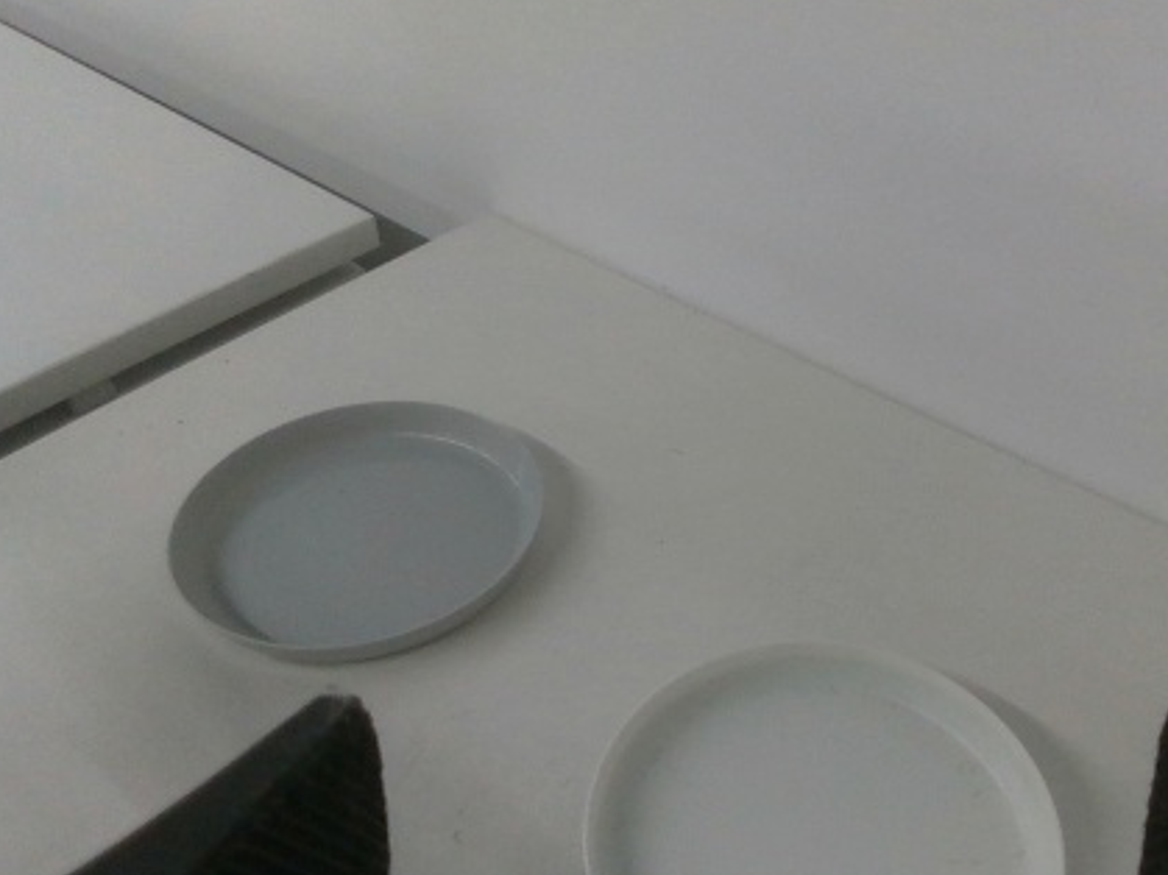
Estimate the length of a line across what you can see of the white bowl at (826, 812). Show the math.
Physical size ≈ 19.0 cm
Edges: (592, 802), (1052, 802)
Size in pixels = 1052 − 592 = 460 px
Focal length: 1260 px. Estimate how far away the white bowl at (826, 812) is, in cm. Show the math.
Depth = focal length × physical size / size in pixels = 1260 × 19.0 / 460 = 52.0 cm
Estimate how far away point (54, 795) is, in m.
0.542
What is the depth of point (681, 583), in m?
0.628
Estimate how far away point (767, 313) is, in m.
0.781
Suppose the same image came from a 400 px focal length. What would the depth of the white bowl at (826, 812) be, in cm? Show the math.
Depth = focal length × physical size / size in pixels = 400 × 19.0 / 460 = 16.5 cm
